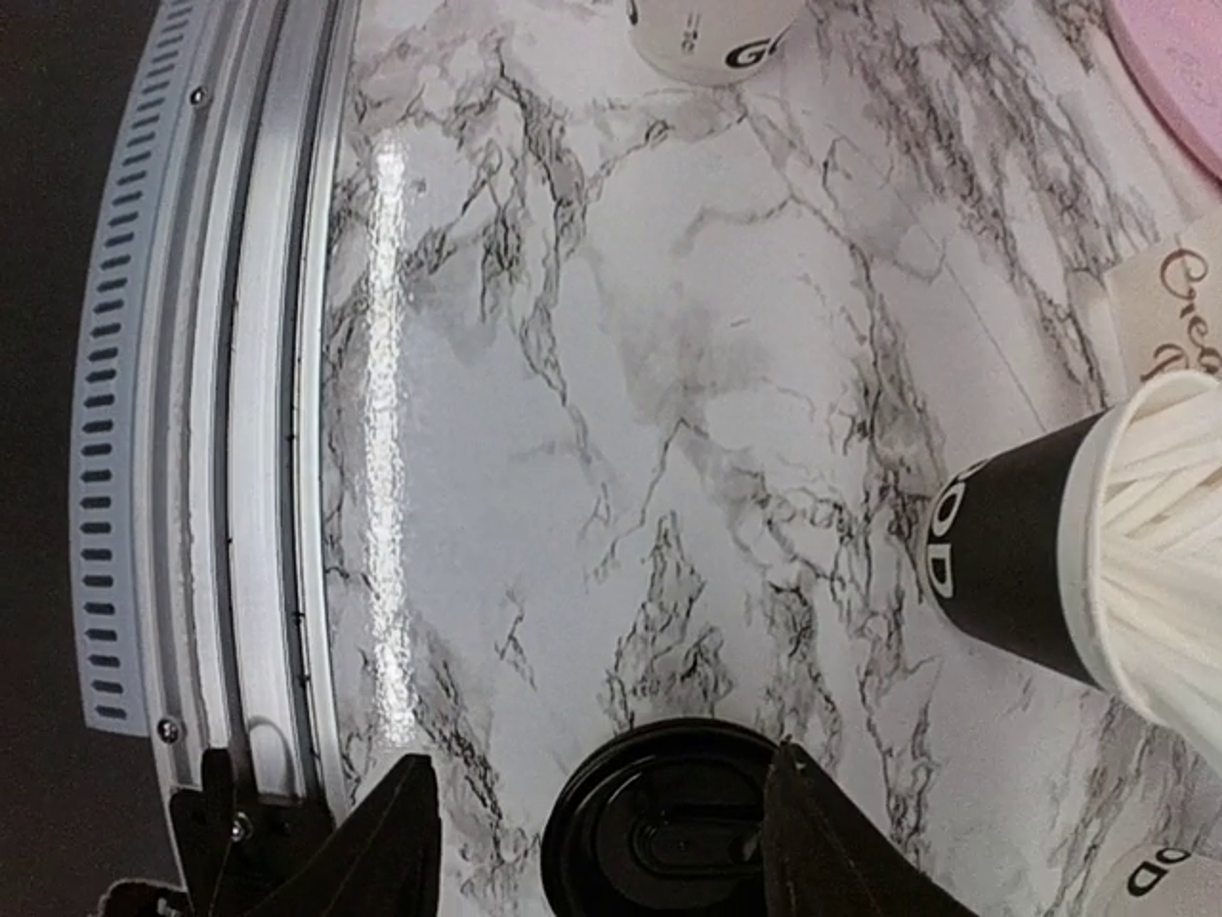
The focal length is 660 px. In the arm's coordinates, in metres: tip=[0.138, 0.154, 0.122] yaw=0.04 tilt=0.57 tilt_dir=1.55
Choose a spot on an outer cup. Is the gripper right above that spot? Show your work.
Outer cup: at (711, 42)
Going straight down, the gripper lands at: (585, 652)
Gap right in the image ≈ 0.048 m
Gap up in the image ≈ 0.216 m
Image right, in the arm's axes = (cos(yaw), sin(yaw)) = (cos(0.04), sin(0.04)) = (0.999, 0.040)
Image up, in the arm's axes = (-sin(yaw), cos(yaw)) = (-0.040, 0.999)
Move = gap right * image right + gap up * image up = 0.048 * (0.999, 0.040) + 0.216 * (-0.040, 0.999) = (0.039, 0.218) m
Goal = tip + move = (0.138, 0.154) + (0.039, 0.218) = (0.177, 0.372) m
Distance to move = sqrt(0.039^2 + 0.218^2) = 0.221 m
Lined up (within 0.02 m)? 0.221 >= 0.02, so no
